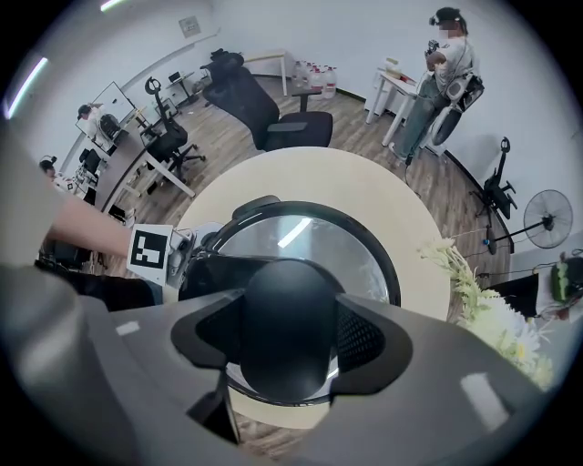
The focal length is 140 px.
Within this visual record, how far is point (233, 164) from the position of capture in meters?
1.47

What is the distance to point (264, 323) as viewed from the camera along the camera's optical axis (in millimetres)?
89

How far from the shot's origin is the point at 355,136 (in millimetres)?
1477

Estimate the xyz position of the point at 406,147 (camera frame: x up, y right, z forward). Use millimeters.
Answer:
(903, 1314, 1138)

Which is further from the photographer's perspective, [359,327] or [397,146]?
[397,146]

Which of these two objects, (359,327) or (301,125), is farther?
(301,125)

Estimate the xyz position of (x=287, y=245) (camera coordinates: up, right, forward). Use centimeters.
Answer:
(-1.9, -0.3, 15.3)

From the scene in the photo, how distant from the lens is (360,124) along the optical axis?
155.6 cm

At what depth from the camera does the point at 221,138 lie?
1.66m

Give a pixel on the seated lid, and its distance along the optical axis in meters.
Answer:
(314, 239), 0.154 meters

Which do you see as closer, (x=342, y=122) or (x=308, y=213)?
(x=308, y=213)

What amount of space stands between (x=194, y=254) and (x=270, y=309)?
190mm

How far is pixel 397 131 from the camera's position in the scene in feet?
4.86

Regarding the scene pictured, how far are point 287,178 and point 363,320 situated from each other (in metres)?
0.44

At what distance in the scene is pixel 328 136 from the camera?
902mm

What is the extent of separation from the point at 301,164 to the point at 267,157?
0.435 feet

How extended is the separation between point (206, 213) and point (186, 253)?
0.27 meters

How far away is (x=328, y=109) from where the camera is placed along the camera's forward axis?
170.9 cm
